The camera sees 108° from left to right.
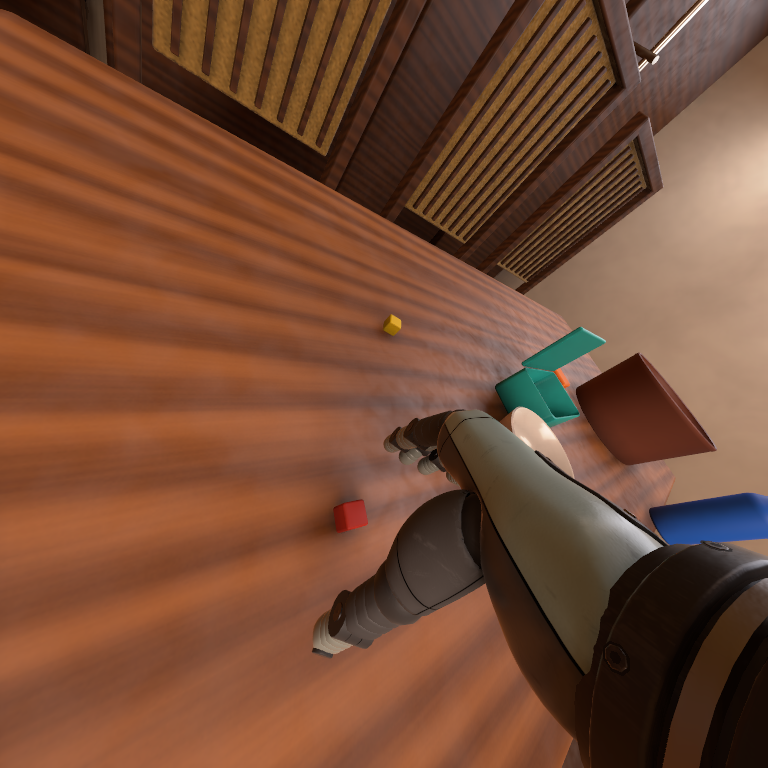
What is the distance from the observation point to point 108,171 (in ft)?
0.78

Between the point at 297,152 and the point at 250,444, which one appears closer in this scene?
the point at 250,444

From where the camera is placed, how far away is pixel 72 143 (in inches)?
9.04

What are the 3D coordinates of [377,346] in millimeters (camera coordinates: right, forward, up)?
(-8, 336, 46)

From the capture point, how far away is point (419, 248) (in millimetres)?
594

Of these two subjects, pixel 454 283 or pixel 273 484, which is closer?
pixel 273 484

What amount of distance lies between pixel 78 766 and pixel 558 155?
5.553 ft

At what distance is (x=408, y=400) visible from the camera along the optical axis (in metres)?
0.32

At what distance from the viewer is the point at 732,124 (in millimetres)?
1646

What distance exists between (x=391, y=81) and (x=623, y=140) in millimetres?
1021

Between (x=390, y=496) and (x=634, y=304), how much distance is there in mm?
2560

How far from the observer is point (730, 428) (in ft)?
5.30

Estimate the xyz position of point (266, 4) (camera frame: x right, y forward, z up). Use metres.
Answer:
(-0.264, 0.617, 0.852)

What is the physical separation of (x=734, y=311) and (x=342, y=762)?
2.63 meters

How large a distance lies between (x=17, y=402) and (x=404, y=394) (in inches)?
10.91

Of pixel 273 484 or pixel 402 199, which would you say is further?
pixel 402 199

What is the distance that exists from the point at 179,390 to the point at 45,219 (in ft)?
0.49

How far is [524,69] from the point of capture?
858mm

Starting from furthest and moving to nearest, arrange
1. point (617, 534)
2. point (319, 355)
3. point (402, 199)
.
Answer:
1. point (402, 199)
2. point (319, 355)
3. point (617, 534)

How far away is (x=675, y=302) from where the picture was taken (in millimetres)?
1803

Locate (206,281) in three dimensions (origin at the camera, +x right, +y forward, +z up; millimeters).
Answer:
(-155, 239, 89)

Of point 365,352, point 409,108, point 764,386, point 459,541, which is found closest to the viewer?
point 459,541

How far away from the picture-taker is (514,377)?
44.0 cm
